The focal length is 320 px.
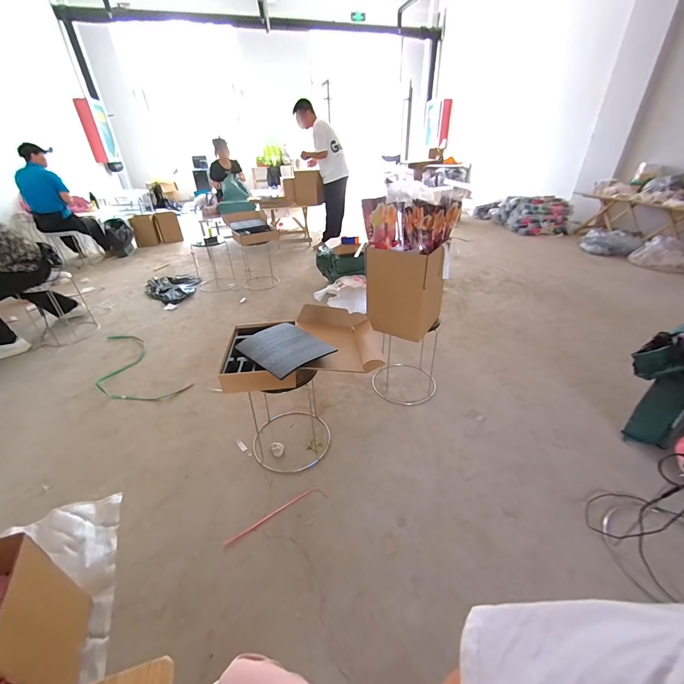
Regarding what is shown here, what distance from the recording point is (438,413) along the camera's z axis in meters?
1.60

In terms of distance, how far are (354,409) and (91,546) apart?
1151 mm

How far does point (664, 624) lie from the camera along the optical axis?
0.16 m

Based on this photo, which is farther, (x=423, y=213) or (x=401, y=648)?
(x=423, y=213)

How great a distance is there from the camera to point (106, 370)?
6.432ft

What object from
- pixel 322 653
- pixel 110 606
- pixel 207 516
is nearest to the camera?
pixel 322 653

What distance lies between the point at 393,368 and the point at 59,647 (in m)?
1.59

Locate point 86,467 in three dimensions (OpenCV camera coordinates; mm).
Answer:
(-1133, 557, 1405)

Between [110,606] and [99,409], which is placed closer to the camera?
[110,606]

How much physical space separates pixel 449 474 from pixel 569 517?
1.364 feet

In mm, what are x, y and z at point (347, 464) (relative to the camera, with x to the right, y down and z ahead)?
(25, 530, 1371)

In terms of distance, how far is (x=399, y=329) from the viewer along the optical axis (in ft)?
4.61

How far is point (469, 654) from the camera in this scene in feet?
0.89

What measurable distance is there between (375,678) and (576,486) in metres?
1.03

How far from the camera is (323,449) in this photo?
142.4cm

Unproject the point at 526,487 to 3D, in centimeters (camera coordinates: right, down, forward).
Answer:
(71.4, 56.5, 122.6)

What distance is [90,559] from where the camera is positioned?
107.9cm

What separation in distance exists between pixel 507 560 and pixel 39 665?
1303 mm

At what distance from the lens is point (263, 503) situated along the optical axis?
4.145ft

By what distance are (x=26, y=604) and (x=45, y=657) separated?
144mm

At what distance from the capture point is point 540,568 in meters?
1.04

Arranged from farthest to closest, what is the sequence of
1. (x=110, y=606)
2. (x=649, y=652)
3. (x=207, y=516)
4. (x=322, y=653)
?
1. (x=207, y=516)
2. (x=110, y=606)
3. (x=322, y=653)
4. (x=649, y=652)

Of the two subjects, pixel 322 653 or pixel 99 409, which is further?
pixel 99 409
